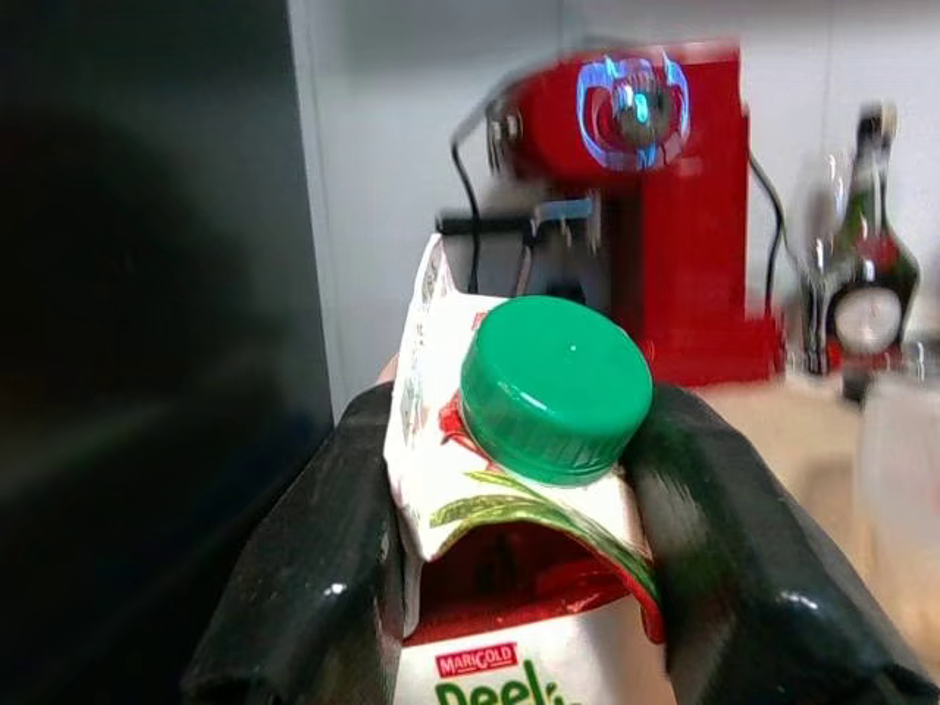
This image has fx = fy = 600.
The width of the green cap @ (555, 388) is 1 in.
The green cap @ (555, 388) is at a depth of 3 in.
